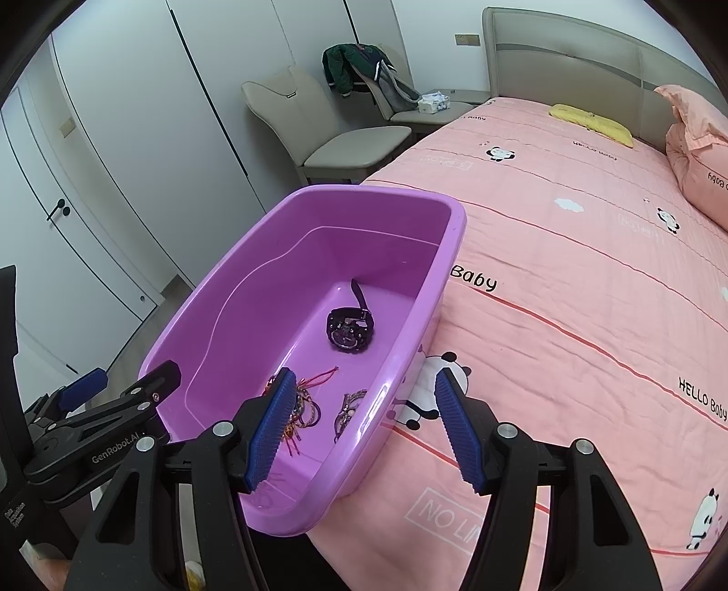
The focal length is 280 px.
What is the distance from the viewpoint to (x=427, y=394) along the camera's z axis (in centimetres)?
34.4

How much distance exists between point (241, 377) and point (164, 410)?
13.5 centimetres

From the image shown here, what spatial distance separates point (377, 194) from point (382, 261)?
0.358ft

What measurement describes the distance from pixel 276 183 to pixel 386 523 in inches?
56.18

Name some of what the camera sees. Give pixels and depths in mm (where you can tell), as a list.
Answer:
- pink panda-print bedspread (569, 318): 351 mm
- pillow (696, 150)
- bangles (305, 405)
- yellow cloth (592, 121)
- watch (351, 330): 377 mm

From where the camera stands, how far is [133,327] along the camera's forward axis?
1376 mm

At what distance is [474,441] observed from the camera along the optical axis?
7.7 centimetres

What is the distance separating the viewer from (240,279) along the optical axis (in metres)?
0.33

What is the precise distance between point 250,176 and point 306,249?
3.320 feet

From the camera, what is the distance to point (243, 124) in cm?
96.7

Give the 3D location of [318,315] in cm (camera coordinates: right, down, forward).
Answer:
(-8.0, 1.0, 46.3)

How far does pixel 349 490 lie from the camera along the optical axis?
0.27m

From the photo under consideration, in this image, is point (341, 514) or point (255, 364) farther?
point (255, 364)

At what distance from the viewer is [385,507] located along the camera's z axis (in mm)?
266

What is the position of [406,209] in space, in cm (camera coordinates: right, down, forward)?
(4.9, -12.2, 32.2)

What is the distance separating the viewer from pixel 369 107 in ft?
4.75

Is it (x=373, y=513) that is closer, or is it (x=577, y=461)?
(x=577, y=461)

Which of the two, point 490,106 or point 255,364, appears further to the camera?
point 490,106
